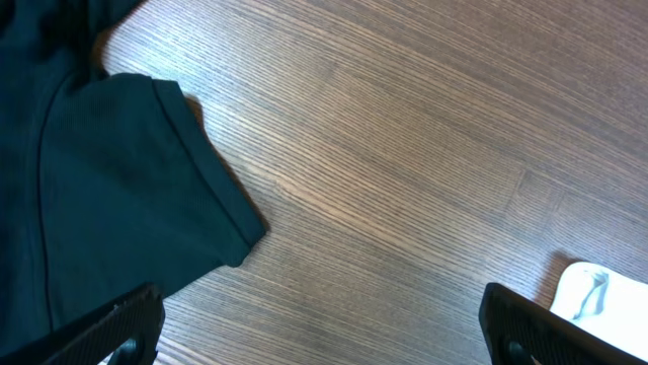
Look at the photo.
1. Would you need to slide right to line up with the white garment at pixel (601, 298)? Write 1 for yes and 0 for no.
1
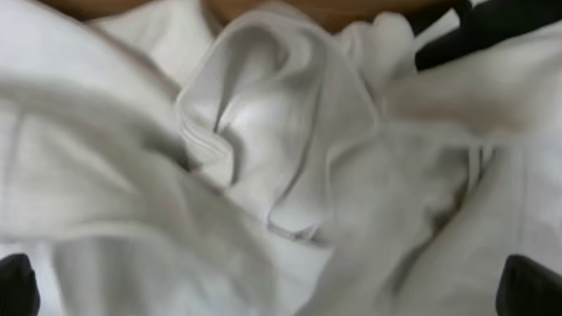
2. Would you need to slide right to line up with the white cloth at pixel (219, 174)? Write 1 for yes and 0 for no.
0
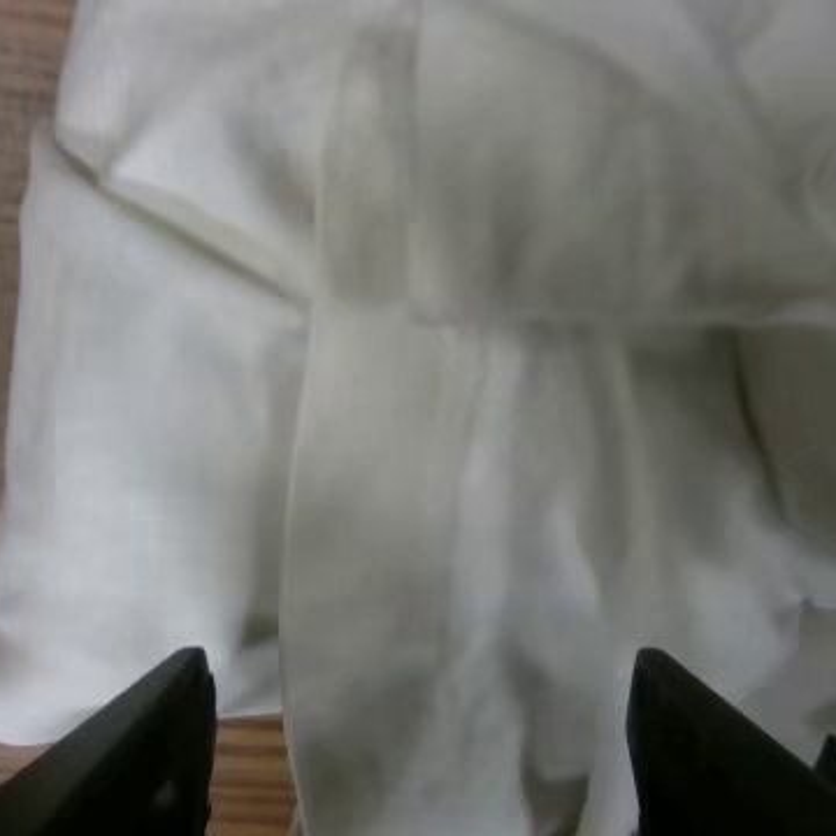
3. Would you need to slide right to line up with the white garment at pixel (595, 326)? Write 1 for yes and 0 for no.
1
